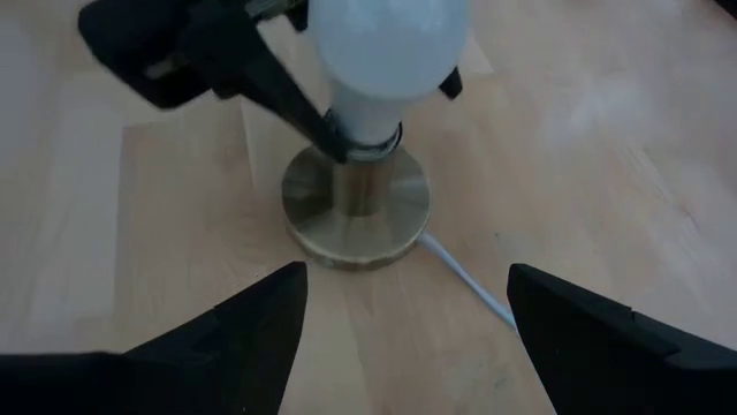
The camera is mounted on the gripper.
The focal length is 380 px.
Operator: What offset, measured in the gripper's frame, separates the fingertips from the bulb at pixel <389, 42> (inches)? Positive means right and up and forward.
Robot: (-0.2, 2.5, 1.9)
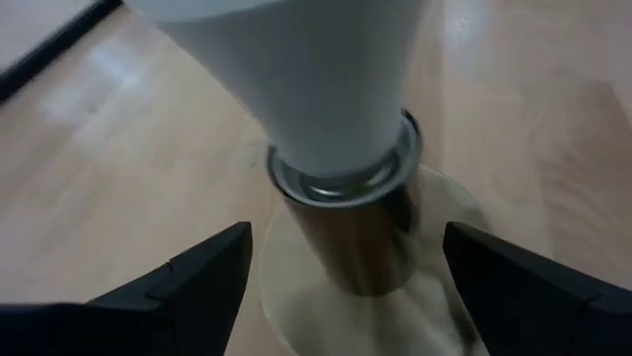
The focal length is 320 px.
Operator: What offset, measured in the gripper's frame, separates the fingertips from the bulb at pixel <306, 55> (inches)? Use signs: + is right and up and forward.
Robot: (-0.5, 2.2, -1.8)
